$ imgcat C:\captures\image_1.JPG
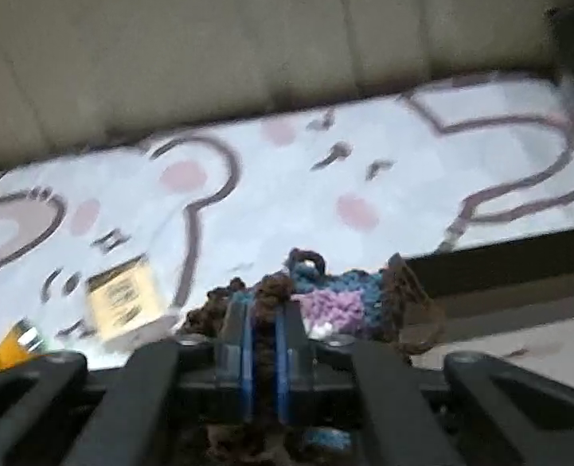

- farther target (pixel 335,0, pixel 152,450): pixel 335,0
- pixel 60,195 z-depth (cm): 57.9
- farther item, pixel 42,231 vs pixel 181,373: pixel 42,231
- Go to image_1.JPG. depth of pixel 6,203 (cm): 59.5
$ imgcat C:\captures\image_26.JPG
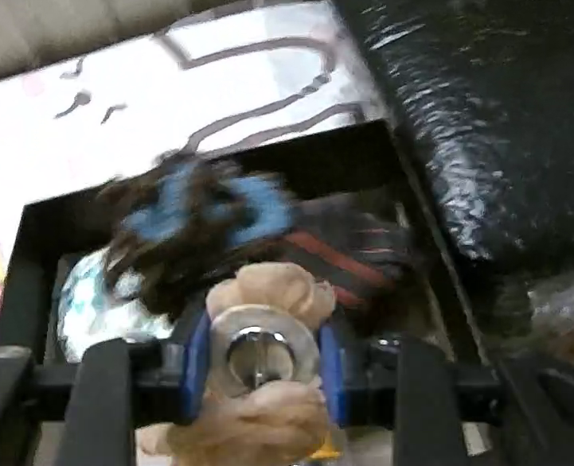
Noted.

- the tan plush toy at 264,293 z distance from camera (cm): 12.9
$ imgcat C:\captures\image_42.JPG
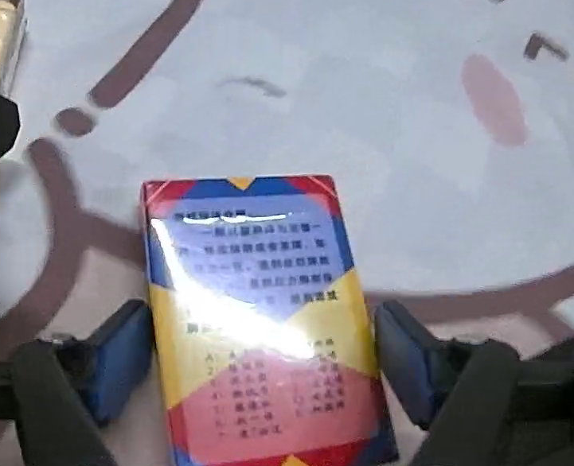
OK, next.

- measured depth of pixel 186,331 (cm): 12.7
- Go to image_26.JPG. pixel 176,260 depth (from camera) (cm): 22.2
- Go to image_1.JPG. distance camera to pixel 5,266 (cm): 52.8
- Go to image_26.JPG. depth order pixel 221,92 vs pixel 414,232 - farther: pixel 221,92
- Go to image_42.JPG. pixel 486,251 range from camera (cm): 20.4
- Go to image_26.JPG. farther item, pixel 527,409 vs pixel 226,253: pixel 226,253
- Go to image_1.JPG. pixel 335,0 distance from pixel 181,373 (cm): 48.6
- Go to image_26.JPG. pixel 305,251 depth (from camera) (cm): 23.0
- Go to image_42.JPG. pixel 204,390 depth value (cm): 12.3
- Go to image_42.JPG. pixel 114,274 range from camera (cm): 17.3
